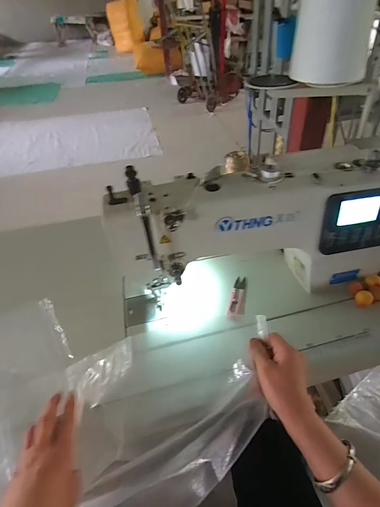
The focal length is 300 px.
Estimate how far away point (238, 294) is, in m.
0.563
